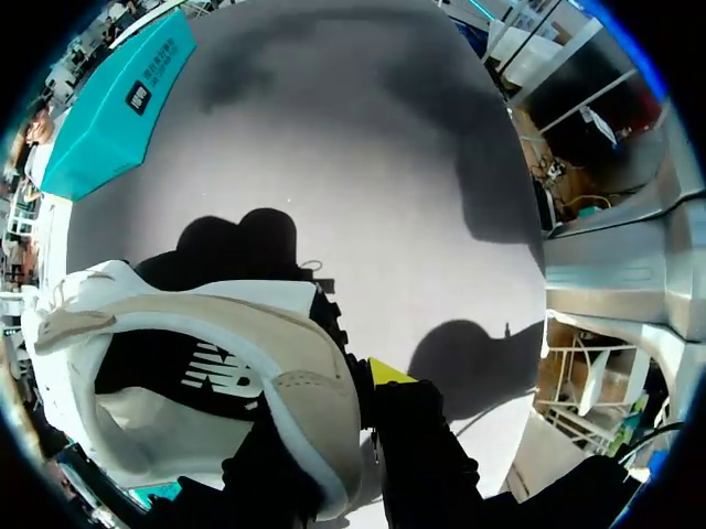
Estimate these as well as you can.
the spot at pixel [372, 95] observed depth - 27 cm
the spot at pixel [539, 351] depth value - 27 cm
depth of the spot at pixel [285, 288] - 13 cm
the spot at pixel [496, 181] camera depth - 27 cm
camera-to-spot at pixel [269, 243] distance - 25 cm
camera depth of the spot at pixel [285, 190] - 25 cm
